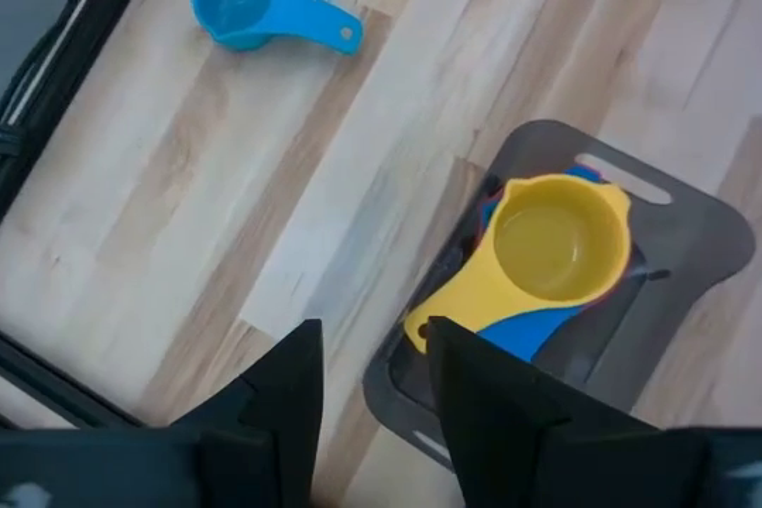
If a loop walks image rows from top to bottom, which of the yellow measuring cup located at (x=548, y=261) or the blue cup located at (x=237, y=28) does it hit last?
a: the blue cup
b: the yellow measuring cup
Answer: b
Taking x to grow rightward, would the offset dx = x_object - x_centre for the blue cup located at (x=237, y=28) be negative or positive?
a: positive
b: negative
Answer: b
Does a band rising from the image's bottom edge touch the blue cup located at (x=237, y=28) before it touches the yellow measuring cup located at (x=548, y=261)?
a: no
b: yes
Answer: a
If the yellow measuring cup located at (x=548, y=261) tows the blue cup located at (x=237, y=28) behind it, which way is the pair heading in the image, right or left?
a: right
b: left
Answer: a
